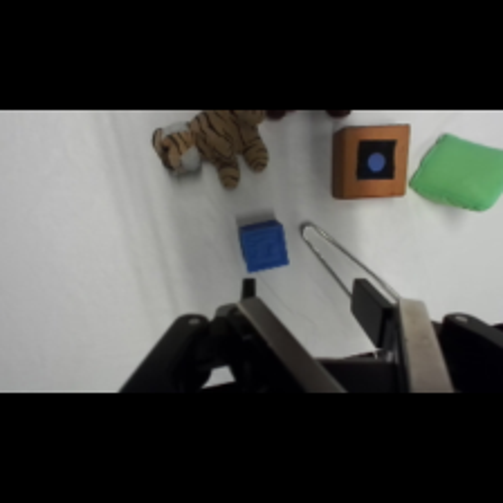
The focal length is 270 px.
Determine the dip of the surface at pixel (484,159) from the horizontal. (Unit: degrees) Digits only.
36

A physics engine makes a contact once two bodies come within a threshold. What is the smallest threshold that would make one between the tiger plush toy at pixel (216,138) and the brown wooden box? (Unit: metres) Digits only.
0.087

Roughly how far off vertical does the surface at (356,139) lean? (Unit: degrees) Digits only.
88

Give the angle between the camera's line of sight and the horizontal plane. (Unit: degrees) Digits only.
77

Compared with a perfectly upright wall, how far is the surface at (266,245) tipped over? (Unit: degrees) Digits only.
88

